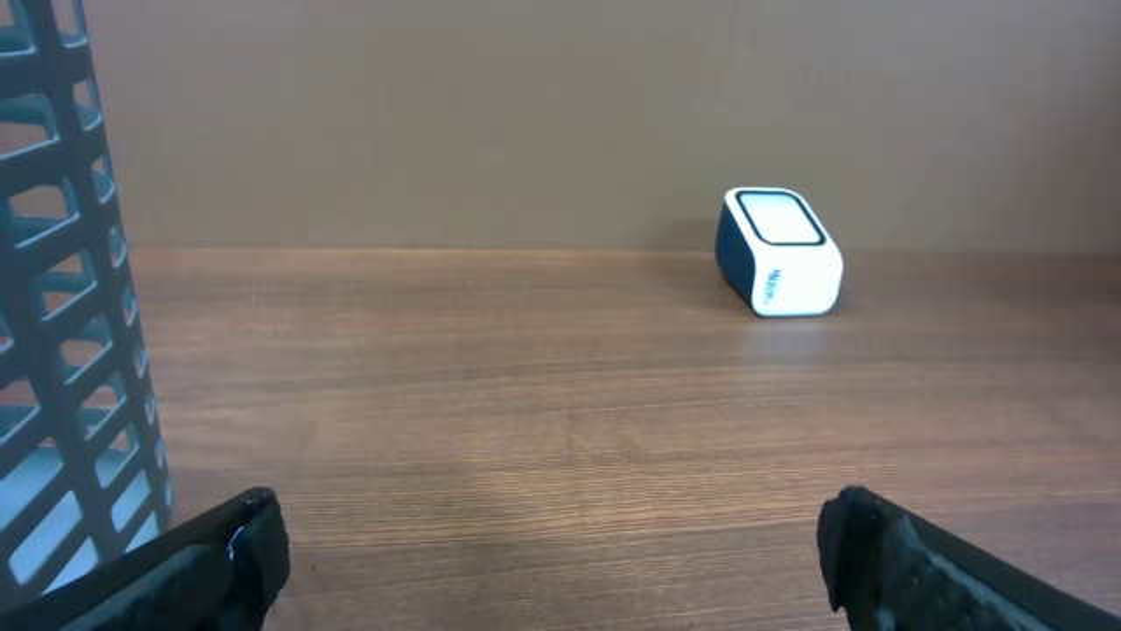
Suppose a half-photo thumbnail must include the white barcode scanner. Which half, right or left, should it show?
1. left
2. right
Answer: 2
Would the horizontal pixel coordinate of the centre be larger than that of the white barcode scanner?
1. yes
2. no
Answer: 2
